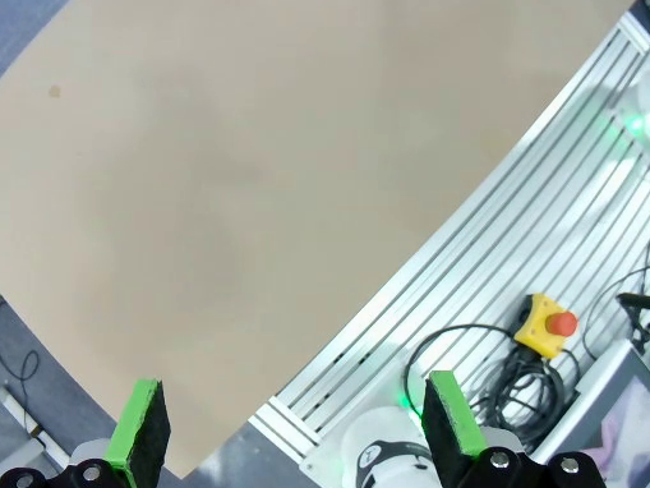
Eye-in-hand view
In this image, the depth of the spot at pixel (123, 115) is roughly 0.546 m.
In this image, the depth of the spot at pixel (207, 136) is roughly 0.551 m.
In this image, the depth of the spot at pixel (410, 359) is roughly 0.692 m.
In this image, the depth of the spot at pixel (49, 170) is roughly 0.542 m.
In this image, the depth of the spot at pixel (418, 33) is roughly 0.562 m.
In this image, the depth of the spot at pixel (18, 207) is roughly 0.540 m.
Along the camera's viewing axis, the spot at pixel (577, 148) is 0.713 m out.
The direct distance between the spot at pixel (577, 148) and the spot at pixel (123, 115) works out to 0.717 m.
